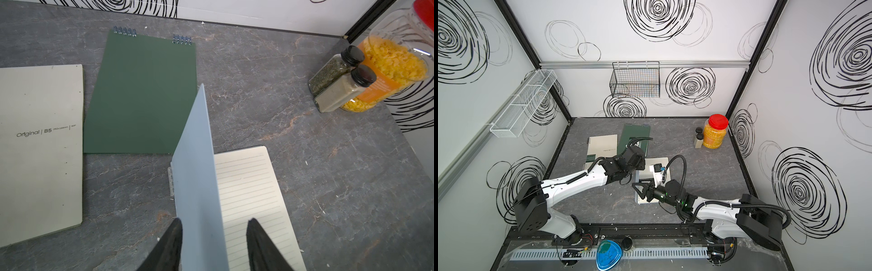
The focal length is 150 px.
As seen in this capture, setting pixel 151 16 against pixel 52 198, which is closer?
pixel 52 198

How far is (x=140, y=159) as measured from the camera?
257mm

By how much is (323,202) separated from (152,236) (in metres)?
0.310

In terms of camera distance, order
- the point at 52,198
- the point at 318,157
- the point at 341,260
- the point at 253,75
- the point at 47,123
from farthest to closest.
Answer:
the point at 253,75
the point at 318,157
the point at 341,260
the point at 47,123
the point at 52,198

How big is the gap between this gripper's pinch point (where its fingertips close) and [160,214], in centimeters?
17.4

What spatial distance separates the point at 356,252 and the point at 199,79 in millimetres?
435

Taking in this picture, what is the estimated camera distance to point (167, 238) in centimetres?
7.5

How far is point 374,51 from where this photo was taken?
0.306 meters

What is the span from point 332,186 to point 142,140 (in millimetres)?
381

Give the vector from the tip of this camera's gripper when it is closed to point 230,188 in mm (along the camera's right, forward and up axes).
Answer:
(25, 173, -34)

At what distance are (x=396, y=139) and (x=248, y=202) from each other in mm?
452

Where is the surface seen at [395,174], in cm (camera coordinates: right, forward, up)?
(42.4, 35.7, -8.3)

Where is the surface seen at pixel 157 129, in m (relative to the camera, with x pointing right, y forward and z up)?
(-0.107, 0.279, 0.013)

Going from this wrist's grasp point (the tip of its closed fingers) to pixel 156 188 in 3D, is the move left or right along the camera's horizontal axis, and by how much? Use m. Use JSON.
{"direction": "left", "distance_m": 0.096}

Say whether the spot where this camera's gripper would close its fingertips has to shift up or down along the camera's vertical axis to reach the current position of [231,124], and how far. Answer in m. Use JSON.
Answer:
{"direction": "up", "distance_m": 0.074}

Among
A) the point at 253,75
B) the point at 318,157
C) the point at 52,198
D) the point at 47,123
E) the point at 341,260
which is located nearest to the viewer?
the point at 52,198

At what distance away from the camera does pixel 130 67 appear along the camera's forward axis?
0.314m

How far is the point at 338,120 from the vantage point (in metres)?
0.385

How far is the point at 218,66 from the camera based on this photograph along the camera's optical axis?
1.206 feet

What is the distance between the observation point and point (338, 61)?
0.328 m

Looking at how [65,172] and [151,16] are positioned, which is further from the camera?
[151,16]

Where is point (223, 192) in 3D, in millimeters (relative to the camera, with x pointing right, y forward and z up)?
(12, 263, -90)

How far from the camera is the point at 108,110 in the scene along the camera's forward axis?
27.3cm

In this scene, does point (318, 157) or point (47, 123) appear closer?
point (47, 123)

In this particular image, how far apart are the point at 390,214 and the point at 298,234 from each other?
0.744ft

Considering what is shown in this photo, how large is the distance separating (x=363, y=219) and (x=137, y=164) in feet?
1.438

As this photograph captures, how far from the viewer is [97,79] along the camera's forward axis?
291mm
